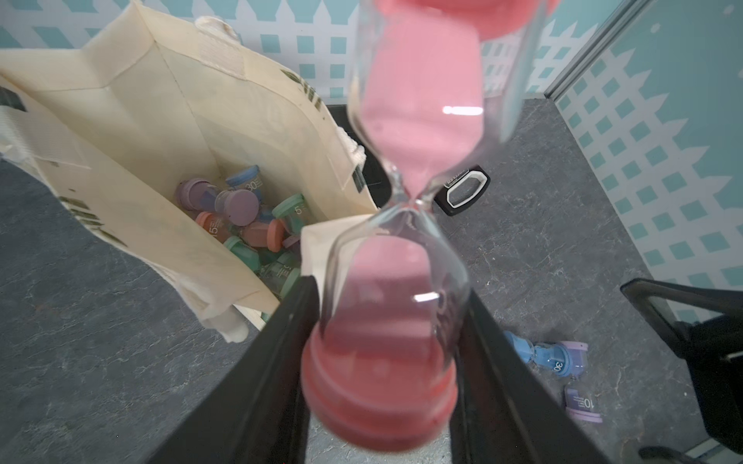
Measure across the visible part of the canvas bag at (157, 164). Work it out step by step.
Physical size ≈ 17.5 cm
Opposite edges: (97, 236), (253, 52)
Apparent size = √((253 - 97)² + (236 - 52)²) = 241 px
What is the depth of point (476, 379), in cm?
6.6
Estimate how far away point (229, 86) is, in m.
0.26
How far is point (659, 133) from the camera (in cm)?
53.1
